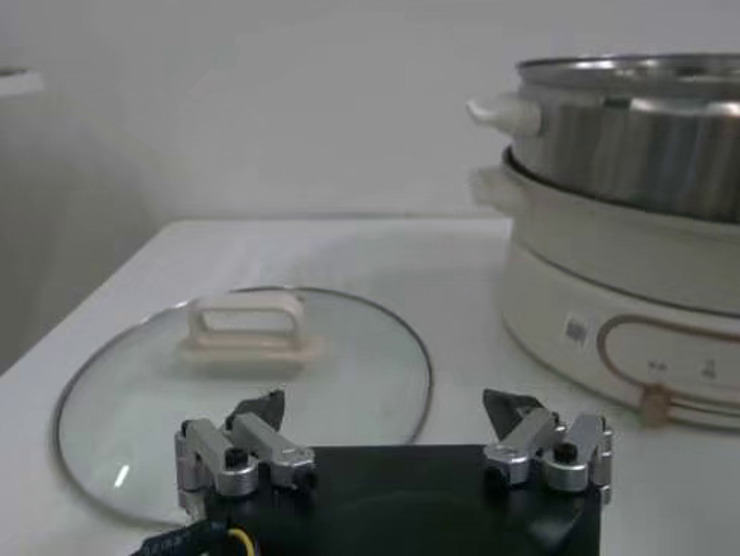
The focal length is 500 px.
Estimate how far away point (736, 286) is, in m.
0.276
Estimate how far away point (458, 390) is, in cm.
37.6
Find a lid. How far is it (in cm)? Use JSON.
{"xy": [313, 342], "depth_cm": 38.8}
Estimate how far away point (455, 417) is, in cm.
35.1
